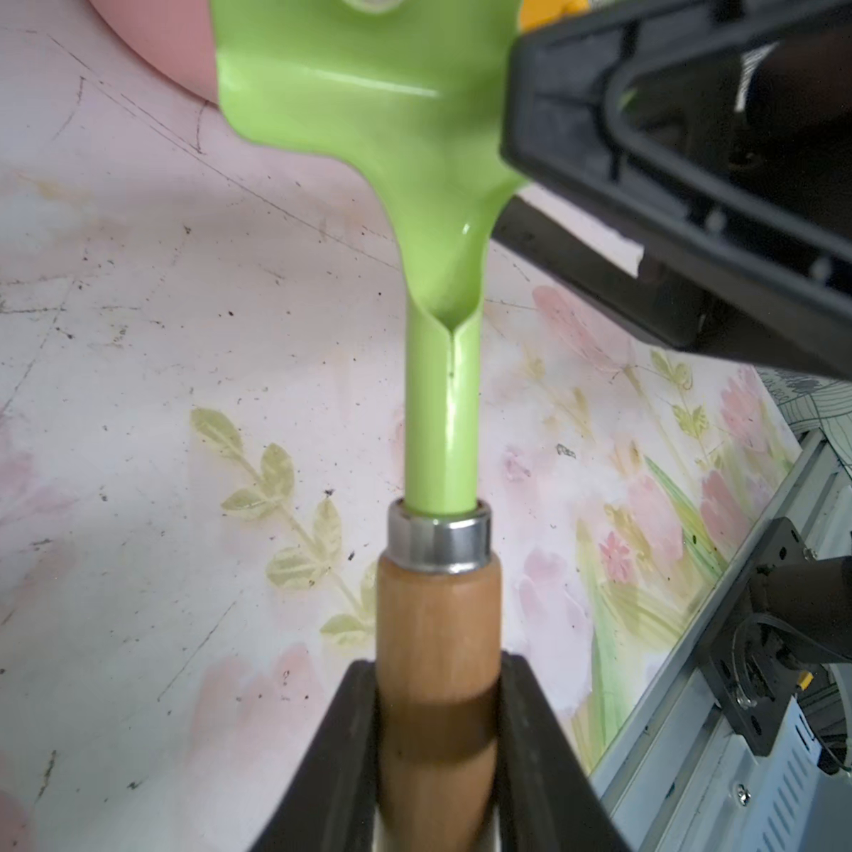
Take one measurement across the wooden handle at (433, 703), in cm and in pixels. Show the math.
Actual span ≈ 1.7 cm
Opposite edges: (380, 703), (496, 703)
Span in pixels = 496 − 380 = 116 px
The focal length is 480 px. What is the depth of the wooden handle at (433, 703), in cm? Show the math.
Depth = focal length × actual span / span in pixels = 480 × 1.7 / 116 = 7.0 cm
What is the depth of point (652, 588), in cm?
31.5
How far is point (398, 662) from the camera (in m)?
0.069
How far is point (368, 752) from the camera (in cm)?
6.4
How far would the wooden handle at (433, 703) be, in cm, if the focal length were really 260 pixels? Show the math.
Depth = focal length × actual span / span in pixels = 260 × 1.7 / 116 = 3.8 cm
